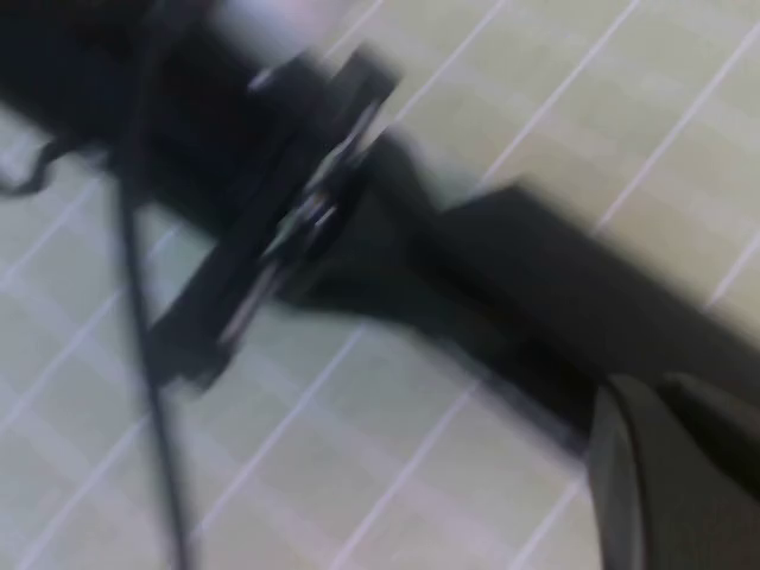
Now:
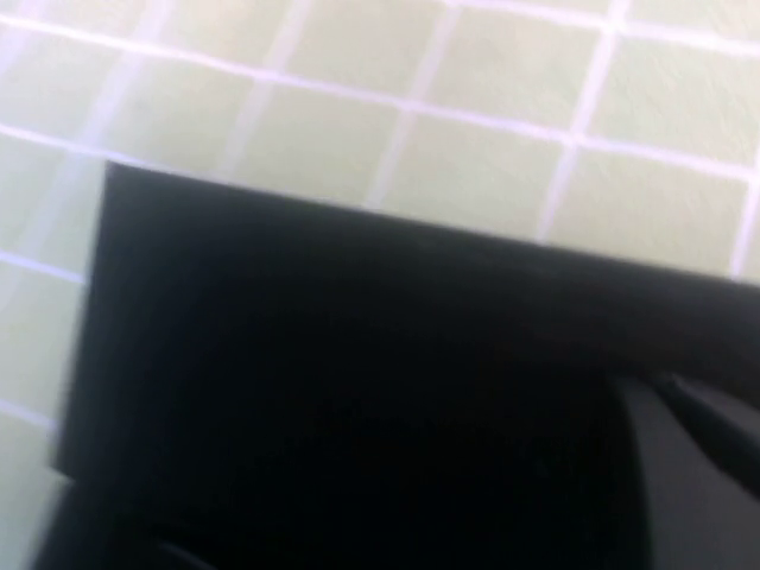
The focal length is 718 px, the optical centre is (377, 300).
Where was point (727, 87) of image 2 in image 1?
out of view
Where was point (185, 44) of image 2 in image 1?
out of view
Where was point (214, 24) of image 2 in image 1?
out of view
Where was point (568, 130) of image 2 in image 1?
out of view
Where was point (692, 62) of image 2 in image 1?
out of view
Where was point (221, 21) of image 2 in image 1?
out of view
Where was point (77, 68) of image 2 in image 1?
out of view
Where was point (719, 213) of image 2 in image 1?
out of view
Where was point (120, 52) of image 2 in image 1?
out of view
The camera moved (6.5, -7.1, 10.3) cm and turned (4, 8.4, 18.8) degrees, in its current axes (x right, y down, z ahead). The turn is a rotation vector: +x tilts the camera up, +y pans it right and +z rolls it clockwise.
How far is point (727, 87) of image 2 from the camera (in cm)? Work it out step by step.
Same point in image 1: out of view, so can't triangulate
Depth by eye ≈ 22.1 cm
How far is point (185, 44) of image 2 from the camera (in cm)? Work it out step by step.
Same point in image 1: out of view, so can't triangulate
Depth by eye ≈ 26.6 cm
